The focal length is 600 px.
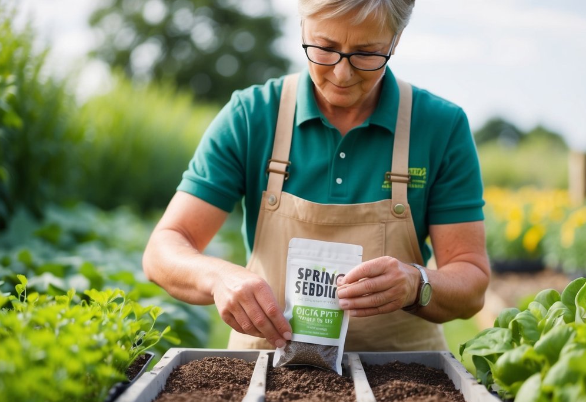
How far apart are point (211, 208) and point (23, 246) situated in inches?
74.4

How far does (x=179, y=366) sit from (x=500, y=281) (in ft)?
16.2

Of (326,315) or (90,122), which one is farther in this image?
(90,122)

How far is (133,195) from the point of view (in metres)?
7.47

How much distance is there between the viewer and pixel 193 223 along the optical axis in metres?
1.97

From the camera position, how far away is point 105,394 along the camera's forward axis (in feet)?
3.91

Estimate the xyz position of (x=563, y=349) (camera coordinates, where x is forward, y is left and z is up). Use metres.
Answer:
(1.13, -0.51, -0.28)

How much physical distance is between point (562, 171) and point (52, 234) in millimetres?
11700

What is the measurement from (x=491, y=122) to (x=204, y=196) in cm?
3290

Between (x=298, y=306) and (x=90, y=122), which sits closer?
(x=298, y=306)

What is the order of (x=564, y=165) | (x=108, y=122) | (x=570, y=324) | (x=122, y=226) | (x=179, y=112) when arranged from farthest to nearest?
1. (x=564, y=165)
2. (x=179, y=112)
3. (x=108, y=122)
4. (x=122, y=226)
5. (x=570, y=324)

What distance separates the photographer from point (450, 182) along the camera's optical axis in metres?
1.99

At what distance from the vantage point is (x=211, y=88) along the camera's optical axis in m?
34.6

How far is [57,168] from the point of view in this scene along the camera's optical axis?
14.5ft

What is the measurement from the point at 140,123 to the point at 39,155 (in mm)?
3296

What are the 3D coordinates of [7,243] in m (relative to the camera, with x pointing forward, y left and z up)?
(3.41, 1.60, -0.24)

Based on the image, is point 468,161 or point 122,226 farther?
point 122,226

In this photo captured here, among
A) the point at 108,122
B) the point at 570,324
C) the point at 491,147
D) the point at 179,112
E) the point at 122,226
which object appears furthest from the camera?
the point at 491,147

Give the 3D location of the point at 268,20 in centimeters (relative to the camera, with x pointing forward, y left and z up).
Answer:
(3620, 147, 1089)

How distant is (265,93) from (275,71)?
34228mm

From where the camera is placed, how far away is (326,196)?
1993 mm

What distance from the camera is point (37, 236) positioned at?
3.73 meters

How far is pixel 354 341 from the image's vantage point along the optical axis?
2006 millimetres
